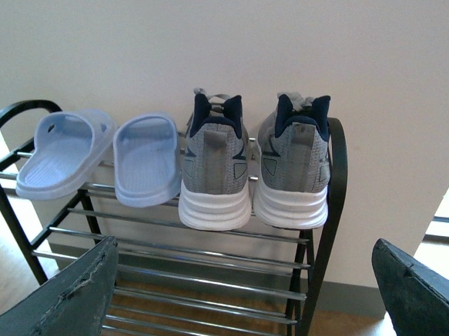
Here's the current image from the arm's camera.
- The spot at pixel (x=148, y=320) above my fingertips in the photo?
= no
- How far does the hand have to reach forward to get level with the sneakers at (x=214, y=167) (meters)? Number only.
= 0.218
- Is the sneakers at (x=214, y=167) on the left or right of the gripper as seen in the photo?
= left
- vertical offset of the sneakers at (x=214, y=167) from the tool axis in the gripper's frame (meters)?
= 0.086 down
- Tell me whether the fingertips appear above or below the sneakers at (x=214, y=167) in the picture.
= below
